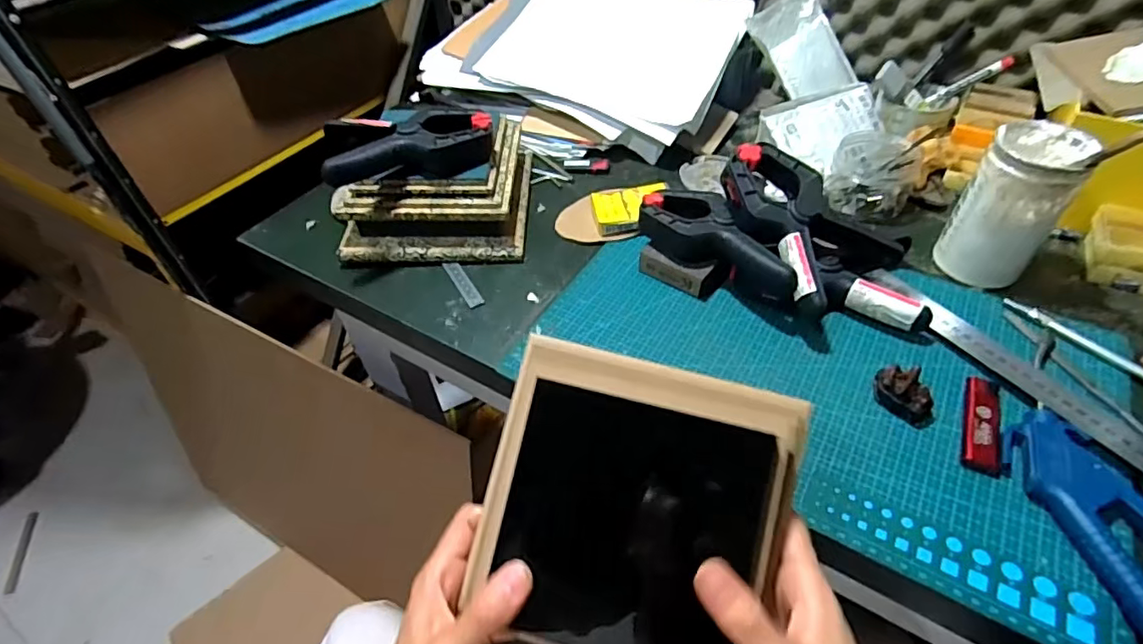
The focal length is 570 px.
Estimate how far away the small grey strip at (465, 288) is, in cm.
57.4
